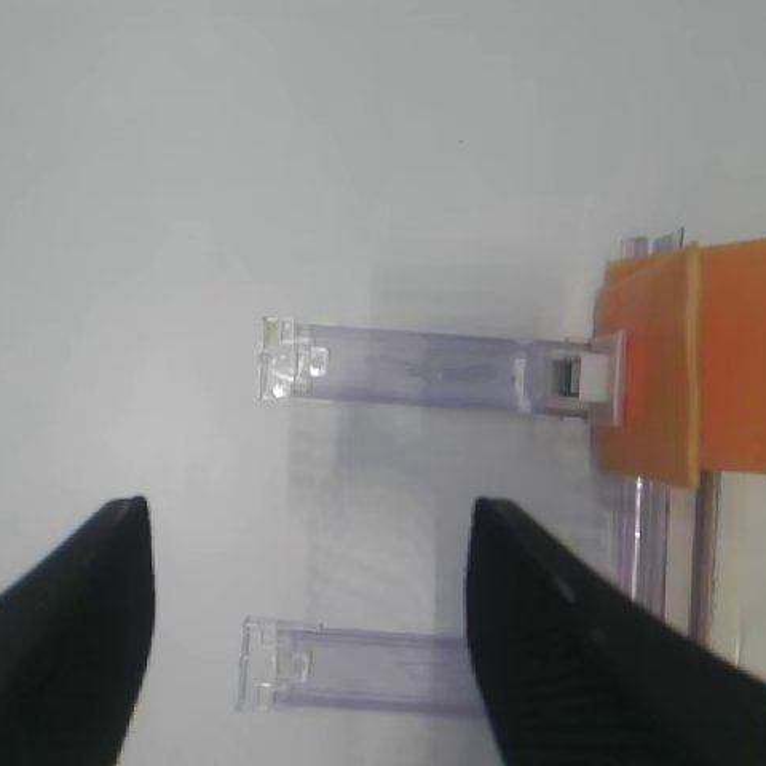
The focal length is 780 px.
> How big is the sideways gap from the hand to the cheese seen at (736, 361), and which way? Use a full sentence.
Lining my fingers up with the cheese seen at (736, 361) takes a sideways move of 0.165 m right.
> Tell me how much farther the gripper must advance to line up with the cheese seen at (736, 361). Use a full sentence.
The axial distance from the jaws to the cheese seen at (736, 361) is 0.174 m.
